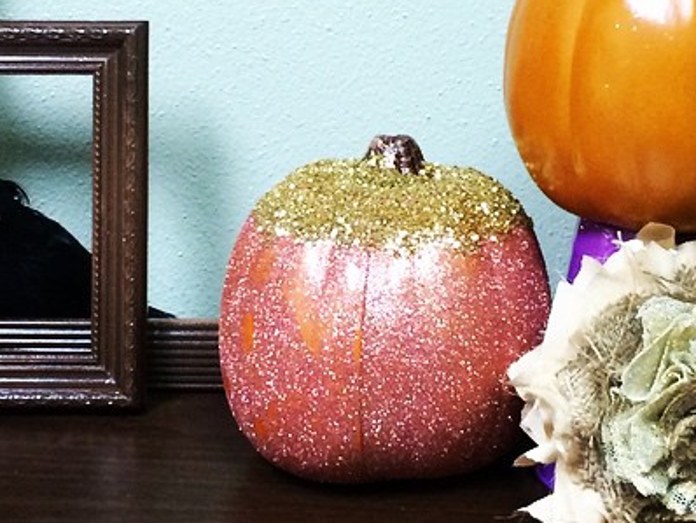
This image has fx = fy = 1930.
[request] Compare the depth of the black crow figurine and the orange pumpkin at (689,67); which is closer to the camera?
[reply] the orange pumpkin
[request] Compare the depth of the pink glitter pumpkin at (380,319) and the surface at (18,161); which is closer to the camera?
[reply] the pink glitter pumpkin at (380,319)
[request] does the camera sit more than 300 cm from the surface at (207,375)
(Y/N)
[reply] N
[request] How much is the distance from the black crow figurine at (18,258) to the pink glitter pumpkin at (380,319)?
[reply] around 30 cm
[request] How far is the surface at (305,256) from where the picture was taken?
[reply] around 118 cm
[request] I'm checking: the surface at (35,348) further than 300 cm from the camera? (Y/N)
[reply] N
